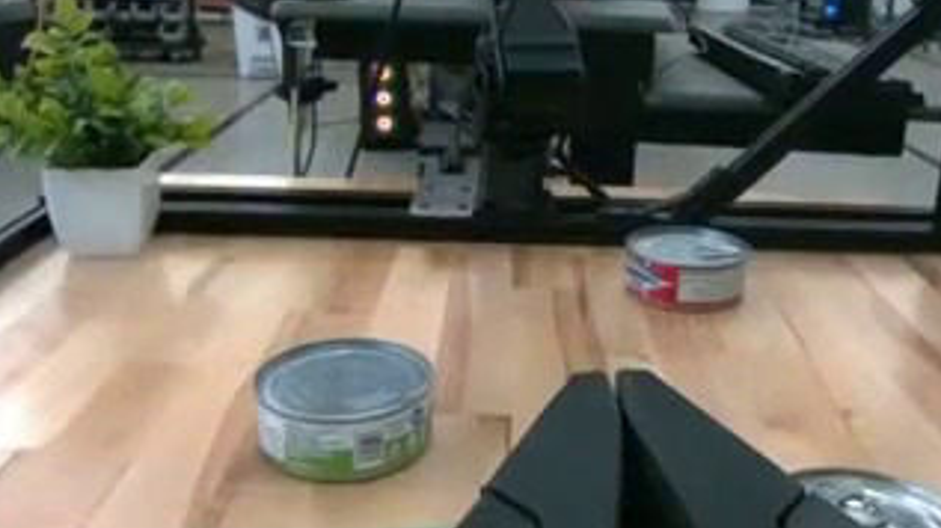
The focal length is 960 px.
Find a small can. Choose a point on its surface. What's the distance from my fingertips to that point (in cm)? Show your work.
Where the fingertips would meet: at (617, 409), depth ≈ 11.0 cm
Small can: at (687, 262), depth ≈ 63.8 cm
Ahead = object depth - fingertip depth = 63.8 - 11.0 = 52.8 cm
Right of the fingertips ≈ 9.5 cm
Down from the fingertips ≈ -0.5 cm
Distance = √(ahead² + right² + down²) = √(52.8² + 9.5² + (-0.5)²) = 53.7 cm
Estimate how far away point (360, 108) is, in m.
1.15
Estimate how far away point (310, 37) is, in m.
1.13
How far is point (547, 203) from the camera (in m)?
0.78
